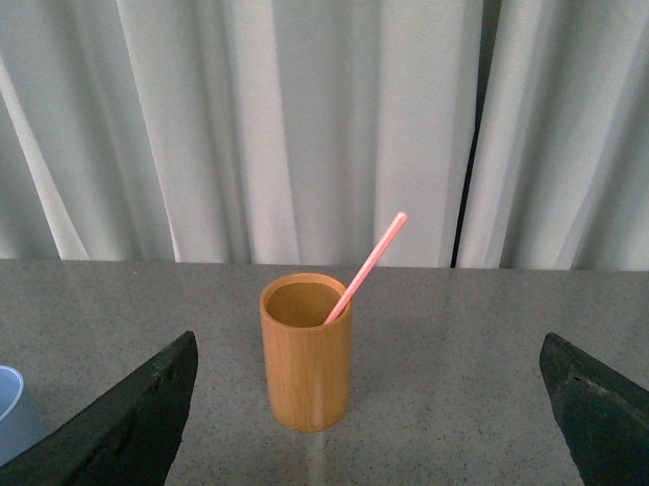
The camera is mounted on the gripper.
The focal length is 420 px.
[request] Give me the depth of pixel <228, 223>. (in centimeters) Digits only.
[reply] 66.2
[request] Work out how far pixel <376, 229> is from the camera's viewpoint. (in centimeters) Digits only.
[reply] 63.4
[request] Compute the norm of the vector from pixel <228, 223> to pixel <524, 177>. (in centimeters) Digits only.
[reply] 45.2
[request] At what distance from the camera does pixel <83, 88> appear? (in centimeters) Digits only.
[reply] 56.0
